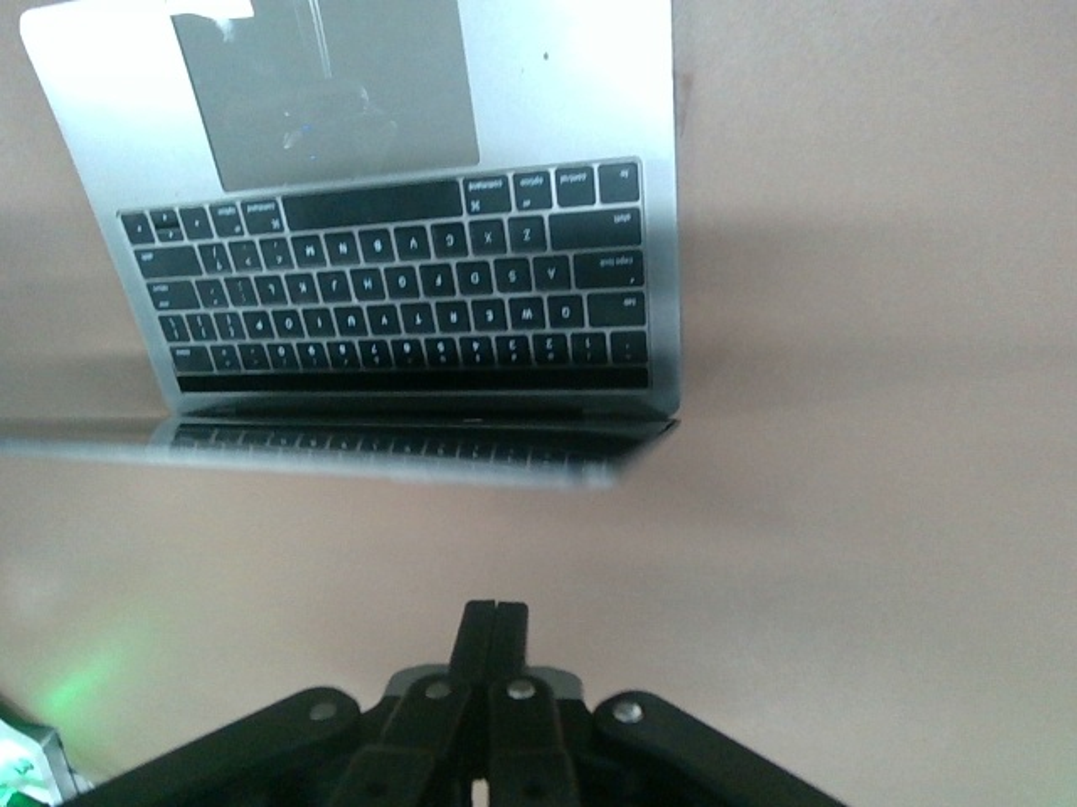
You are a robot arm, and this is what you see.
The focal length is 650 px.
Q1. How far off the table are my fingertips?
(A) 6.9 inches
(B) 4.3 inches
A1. A

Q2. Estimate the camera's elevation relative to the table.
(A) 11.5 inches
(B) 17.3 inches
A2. A

